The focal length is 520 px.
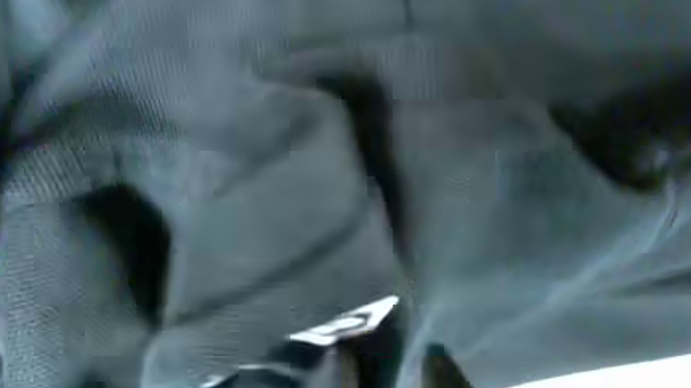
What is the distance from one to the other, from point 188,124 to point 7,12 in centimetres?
4.0

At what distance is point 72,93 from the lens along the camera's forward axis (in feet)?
0.39

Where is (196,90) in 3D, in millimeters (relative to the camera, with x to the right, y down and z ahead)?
(-34, -24, 122)

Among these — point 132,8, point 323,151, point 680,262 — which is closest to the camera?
point 132,8

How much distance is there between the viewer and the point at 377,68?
0.415 ft

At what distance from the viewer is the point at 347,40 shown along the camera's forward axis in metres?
0.12

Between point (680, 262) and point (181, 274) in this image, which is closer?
point (181, 274)

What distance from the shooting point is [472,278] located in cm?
15.9

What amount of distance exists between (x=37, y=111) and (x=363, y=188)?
0.08 metres

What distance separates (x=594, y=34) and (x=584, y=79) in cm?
1.3

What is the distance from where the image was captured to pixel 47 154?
122 millimetres

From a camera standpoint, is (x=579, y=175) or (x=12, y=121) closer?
(x=12, y=121)

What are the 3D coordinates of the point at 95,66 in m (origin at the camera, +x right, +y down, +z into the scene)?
(-0.053, -0.027, 0.116)

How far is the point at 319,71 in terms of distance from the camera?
12.5cm

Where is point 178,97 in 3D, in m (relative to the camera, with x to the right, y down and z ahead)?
(-0.038, -0.022, 0.122)

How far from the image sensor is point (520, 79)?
0.14 meters

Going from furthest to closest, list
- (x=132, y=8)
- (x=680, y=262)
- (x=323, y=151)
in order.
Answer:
(x=680, y=262) > (x=323, y=151) > (x=132, y=8)

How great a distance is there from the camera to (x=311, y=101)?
12.8 centimetres

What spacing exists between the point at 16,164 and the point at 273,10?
0.07 metres

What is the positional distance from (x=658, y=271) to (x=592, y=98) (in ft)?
0.26

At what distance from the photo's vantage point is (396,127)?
0.444 ft

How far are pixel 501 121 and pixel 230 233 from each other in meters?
0.08
